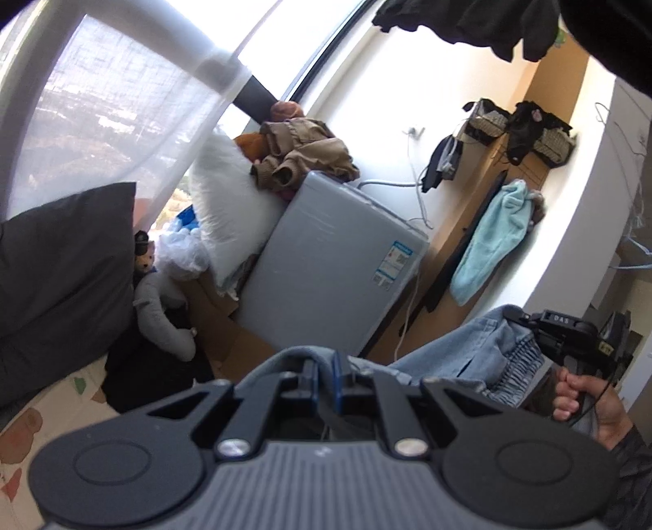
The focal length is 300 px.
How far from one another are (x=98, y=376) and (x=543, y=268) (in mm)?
1212

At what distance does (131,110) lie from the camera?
52.1 centimetres

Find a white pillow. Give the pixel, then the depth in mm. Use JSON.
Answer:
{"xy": [228, 203], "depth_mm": 845}

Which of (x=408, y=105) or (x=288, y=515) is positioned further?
(x=408, y=105)

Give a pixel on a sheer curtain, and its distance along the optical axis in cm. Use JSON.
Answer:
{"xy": [122, 122], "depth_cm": 51.8}

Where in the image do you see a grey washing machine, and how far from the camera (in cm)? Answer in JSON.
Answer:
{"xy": [326, 261], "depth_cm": 90.3}

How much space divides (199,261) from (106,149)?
0.451m

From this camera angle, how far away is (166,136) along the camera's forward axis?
66.5 centimetres

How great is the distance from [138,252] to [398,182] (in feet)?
3.390

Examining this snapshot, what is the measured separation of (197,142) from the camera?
2.476 ft

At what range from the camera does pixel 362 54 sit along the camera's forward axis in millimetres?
1136

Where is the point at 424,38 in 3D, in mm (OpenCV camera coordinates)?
(496, -1231, 1040)

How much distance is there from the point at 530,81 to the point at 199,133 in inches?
49.31

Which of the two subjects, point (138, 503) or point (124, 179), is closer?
point (138, 503)

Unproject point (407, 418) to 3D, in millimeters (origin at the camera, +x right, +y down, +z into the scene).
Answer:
(21, 34, 71)

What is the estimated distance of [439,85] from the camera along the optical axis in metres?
1.075

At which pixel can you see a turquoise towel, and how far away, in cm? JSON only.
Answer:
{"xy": [493, 236], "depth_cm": 93.3}

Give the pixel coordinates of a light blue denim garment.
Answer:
(468, 350)

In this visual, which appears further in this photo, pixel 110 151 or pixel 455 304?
pixel 455 304

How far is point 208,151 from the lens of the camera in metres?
0.811

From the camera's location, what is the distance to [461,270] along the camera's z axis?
1014mm

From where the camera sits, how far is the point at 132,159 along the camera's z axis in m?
0.606
